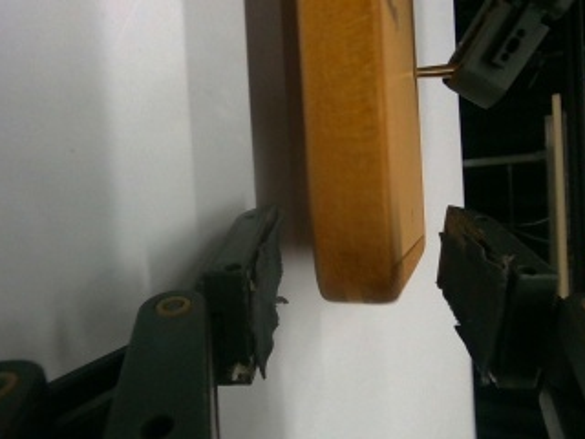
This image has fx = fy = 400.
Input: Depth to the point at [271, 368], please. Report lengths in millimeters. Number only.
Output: 124
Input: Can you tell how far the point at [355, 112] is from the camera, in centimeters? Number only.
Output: 8.1
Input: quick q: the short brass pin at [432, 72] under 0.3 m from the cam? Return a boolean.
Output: True
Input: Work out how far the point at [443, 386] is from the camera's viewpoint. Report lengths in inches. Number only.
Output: 12.3
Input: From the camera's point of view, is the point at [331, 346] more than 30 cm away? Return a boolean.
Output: False
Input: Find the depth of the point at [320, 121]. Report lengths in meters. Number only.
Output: 0.083
